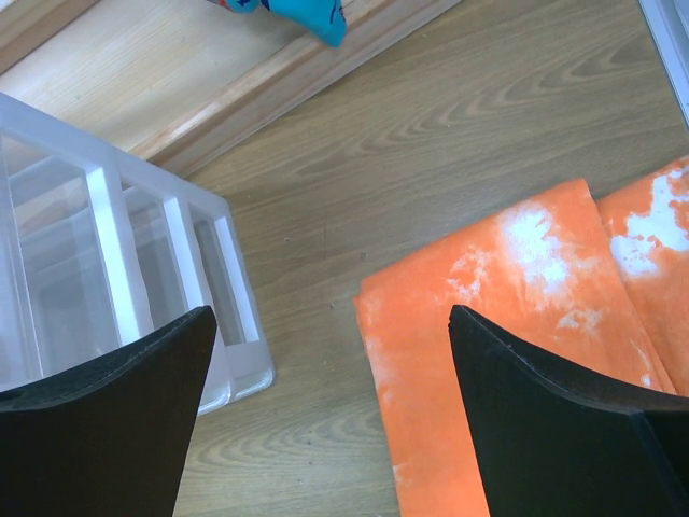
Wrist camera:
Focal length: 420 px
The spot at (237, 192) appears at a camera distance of 37.2 centimeters.
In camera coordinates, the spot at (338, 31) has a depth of 29.6 centimeters.
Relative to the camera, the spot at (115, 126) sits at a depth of 40.7 centimeters.
